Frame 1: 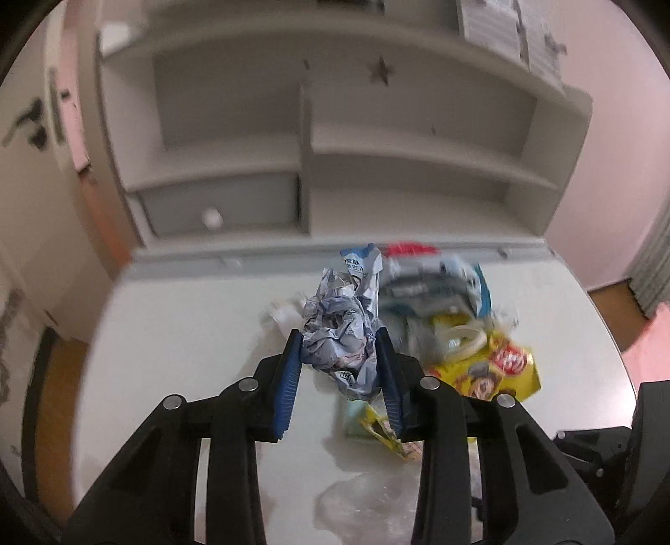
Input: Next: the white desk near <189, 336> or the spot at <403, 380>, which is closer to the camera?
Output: The spot at <403, 380>.
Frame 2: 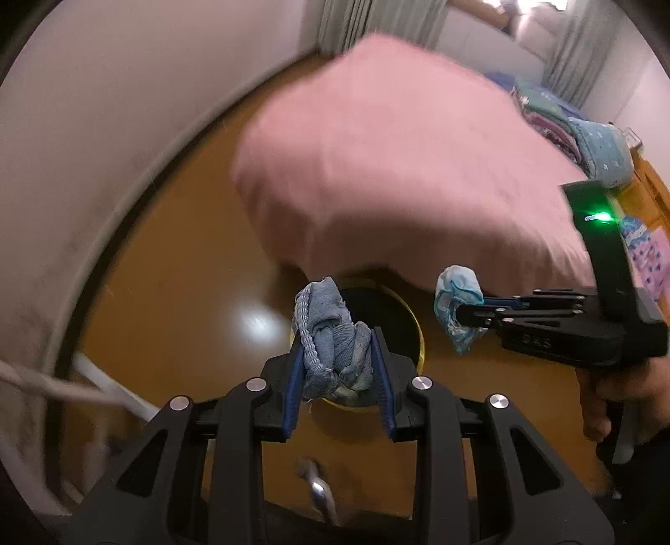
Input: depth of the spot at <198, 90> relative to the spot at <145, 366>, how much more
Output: 25.2 centimetres.
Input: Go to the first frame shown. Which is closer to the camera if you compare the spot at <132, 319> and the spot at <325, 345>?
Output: The spot at <325, 345>.
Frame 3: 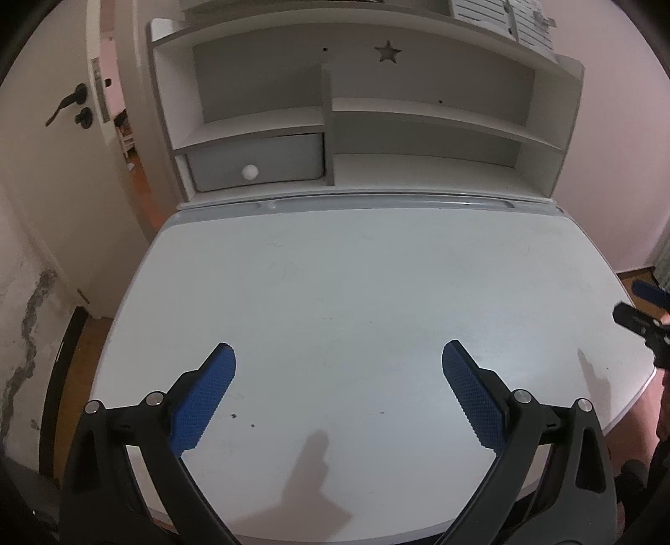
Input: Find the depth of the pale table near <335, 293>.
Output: 25.9 centimetres.
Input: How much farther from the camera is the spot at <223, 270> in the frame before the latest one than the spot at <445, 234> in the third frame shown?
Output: 38.2 centimetres.
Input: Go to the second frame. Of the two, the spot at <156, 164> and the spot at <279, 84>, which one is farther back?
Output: The spot at <279, 84>.
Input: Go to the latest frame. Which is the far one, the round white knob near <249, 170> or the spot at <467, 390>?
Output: The round white knob near <249, 170>.
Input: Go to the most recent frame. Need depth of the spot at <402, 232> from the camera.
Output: 32.3 centimetres.
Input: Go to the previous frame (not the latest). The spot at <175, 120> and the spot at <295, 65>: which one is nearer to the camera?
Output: The spot at <175, 120>.
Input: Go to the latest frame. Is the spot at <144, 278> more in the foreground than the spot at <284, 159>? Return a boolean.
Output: True
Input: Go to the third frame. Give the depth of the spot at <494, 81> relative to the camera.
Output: 35.8 centimetres.
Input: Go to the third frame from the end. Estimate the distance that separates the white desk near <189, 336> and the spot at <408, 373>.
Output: 23.0 centimetres.
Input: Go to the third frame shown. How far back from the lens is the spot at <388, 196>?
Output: 40.2 centimetres.
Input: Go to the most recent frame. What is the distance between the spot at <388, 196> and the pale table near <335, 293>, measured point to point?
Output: 22.2 centimetres.
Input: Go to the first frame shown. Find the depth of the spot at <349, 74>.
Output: 34.1 centimetres.
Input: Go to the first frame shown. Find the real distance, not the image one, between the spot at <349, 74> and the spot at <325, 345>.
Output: 43.6 centimetres.
